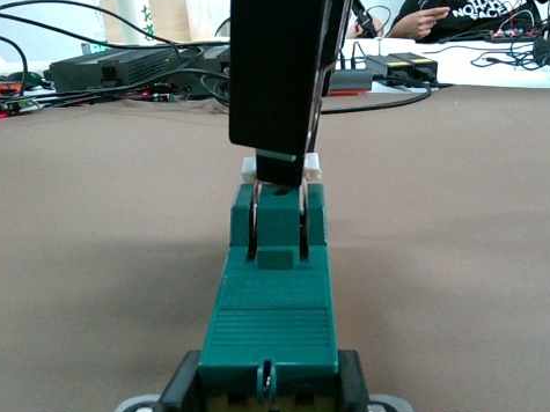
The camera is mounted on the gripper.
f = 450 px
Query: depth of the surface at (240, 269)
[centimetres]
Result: 17.8 centimetres.
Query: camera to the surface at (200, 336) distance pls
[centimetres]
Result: 19.6 centimetres.
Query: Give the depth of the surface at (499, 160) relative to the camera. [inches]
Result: 14.1 inches.
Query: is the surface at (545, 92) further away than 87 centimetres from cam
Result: No.
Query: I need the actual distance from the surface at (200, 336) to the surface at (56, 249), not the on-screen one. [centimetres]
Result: 13.5 centimetres.
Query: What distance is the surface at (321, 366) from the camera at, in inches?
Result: 5.2 inches.
